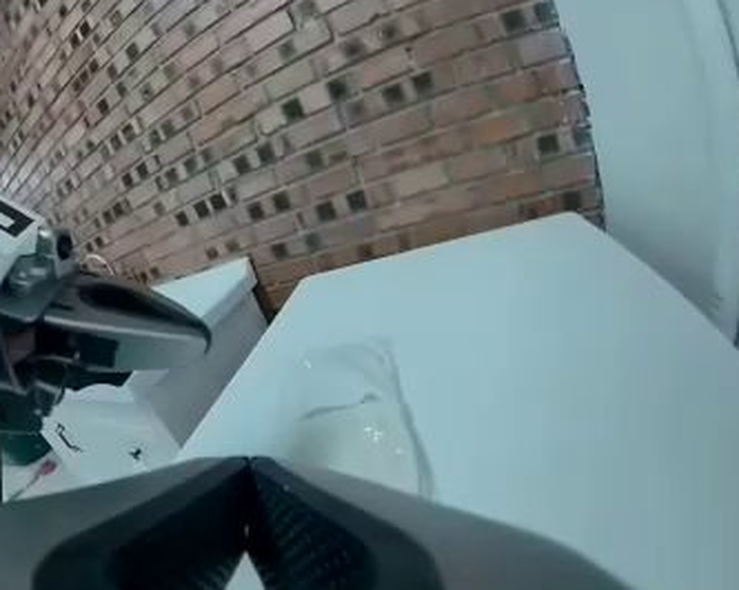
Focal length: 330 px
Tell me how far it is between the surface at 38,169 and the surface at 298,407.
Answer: roughly 134.7 centimeters
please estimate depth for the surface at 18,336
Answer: Around 11.5 centimeters.
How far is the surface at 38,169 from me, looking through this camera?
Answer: Approximately 80.5 centimeters.
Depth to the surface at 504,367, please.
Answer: It's roughly 36.3 centimeters from the lens.
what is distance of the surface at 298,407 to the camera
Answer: Its depth is about 38.6 centimeters.
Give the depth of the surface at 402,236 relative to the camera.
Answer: Roughly 78.1 centimeters.
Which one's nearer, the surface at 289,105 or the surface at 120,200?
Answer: The surface at 289,105 is in front.
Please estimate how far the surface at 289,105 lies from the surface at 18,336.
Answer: Around 71.1 centimeters, point to point.
